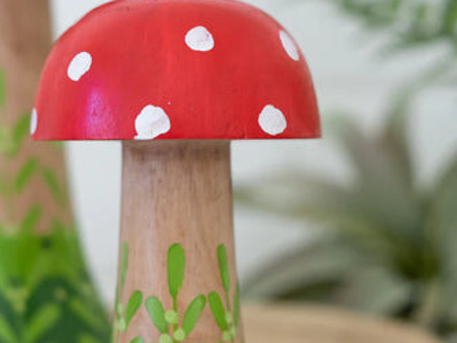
What is the distance between the camera and the red mushroom cap at pixel column 174, row 74? Answer in a sentence. Answer: The red mushroom cap at pixel column 174, row 74 lies at roughly 0.527 m from the camera.
Estimate depth: the wooden mushroom figurine at pixel column 179, row 312. Answer in a sentence. Answer: In camera coordinates, the wooden mushroom figurine at pixel column 179, row 312 has a depth of 0.572 m.
